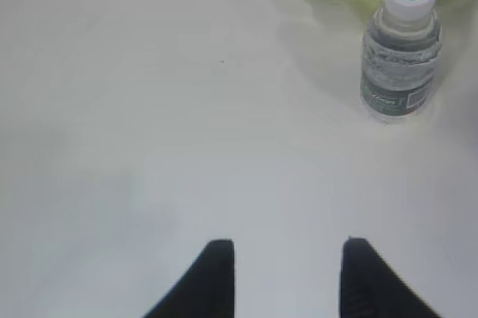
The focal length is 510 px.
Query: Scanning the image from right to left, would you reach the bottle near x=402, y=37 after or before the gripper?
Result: before
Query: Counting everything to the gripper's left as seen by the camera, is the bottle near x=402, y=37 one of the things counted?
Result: no
